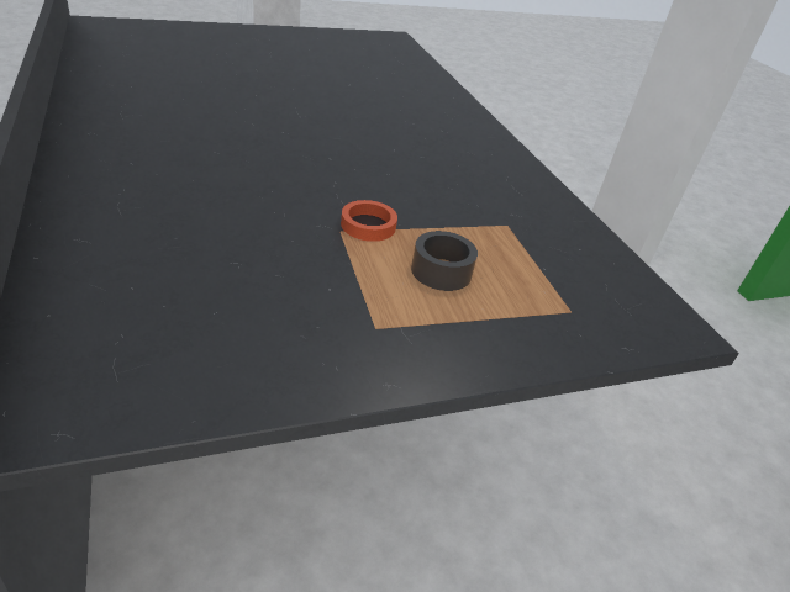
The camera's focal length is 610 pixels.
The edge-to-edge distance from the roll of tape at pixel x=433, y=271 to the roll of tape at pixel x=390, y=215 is 72 mm.
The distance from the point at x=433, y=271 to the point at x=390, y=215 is 184 mm.
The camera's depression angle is 38°.
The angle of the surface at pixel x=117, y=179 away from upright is 90°.
